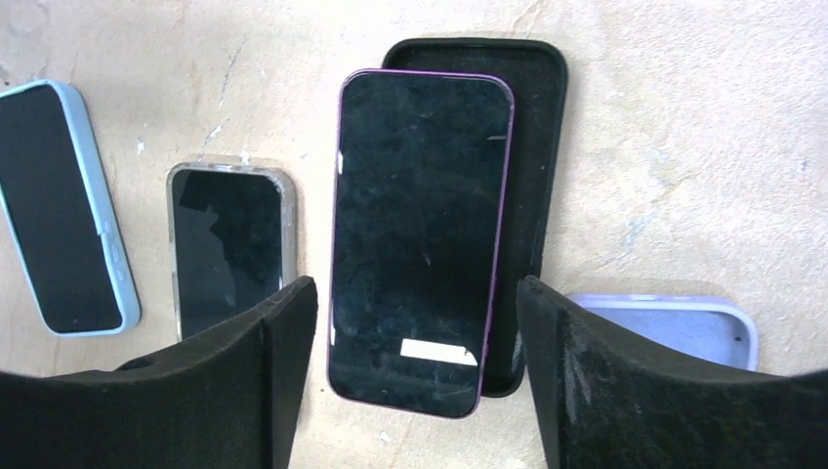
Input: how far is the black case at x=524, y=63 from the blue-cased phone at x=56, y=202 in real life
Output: About 10.8 inches apart.
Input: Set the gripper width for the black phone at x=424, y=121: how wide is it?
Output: It's about 2.7 inches across.
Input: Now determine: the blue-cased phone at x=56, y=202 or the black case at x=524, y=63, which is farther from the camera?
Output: I'd go with the blue-cased phone.
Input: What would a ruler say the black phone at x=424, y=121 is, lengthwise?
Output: I make the black phone at x=424, y=121 about 5.7 inches.
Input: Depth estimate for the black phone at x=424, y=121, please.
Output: Around 6.7 inches.
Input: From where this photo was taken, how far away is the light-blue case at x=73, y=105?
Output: 9.3 inches from the camera.
